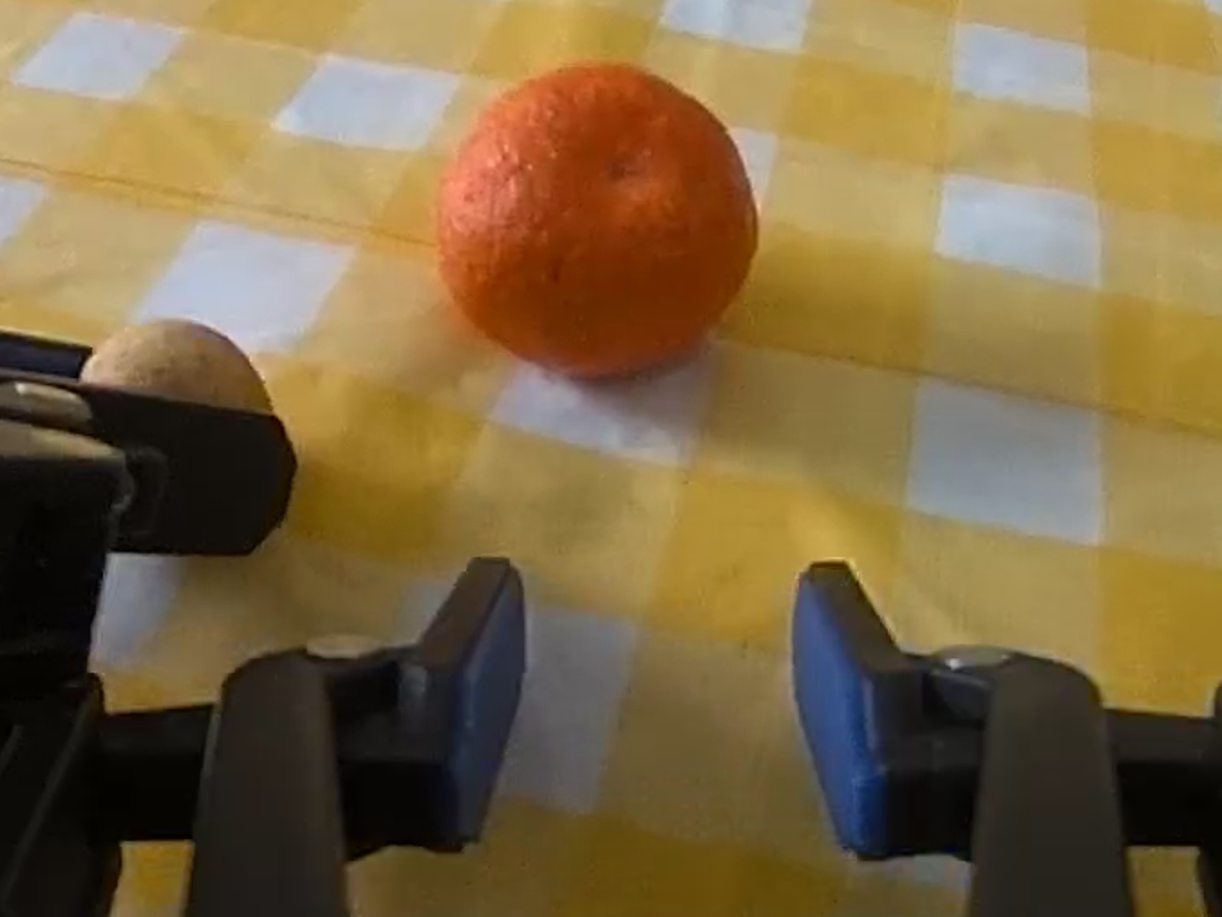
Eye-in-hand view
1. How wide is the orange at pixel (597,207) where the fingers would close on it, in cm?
4.6 cm
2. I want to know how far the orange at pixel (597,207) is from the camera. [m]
0.190 m
